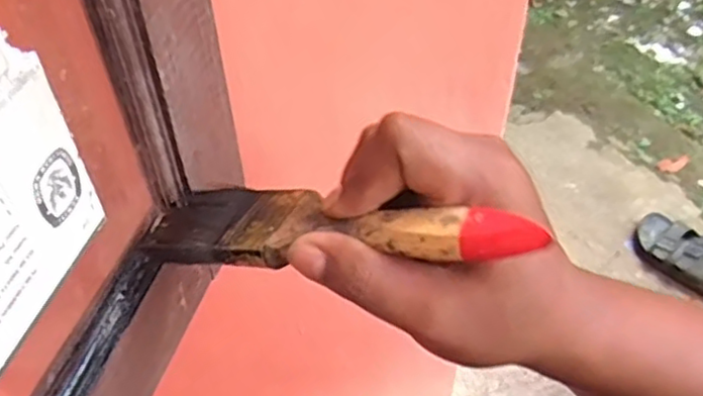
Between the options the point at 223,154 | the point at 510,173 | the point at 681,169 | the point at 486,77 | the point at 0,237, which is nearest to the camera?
the point at 0,237

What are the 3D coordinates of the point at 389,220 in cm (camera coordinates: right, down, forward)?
(1.4, 0.9, 25.8)

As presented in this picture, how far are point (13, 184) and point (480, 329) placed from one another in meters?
0.178

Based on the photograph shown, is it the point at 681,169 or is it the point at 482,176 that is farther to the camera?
the point at 681,169

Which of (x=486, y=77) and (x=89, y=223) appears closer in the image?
(x=89, y=223)

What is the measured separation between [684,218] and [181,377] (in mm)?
1039

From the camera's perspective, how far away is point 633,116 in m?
1.514

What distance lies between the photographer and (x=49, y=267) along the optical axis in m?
0.262

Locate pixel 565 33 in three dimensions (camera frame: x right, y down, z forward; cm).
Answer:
(53.7, -40.7, 182.9)

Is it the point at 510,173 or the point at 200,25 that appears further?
the point at 200,25

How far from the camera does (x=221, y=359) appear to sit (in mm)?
586

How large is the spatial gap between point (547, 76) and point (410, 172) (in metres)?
1.531

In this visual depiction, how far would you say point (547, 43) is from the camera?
1793 millimetres

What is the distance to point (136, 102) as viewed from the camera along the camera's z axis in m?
0.305

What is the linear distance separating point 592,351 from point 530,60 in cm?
155.4

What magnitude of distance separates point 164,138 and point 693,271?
1073 millimetres

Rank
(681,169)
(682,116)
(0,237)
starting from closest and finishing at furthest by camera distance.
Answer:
(0,237) → (681,169) → (682,116)

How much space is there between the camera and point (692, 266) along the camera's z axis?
1.161 meters

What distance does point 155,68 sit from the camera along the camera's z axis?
0.986 ft

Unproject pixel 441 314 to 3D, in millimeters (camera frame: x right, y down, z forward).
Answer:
(33, 44, 252)

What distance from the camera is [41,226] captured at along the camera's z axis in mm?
256

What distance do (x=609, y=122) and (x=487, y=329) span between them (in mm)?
1369

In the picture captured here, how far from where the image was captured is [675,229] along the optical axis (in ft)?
4.091
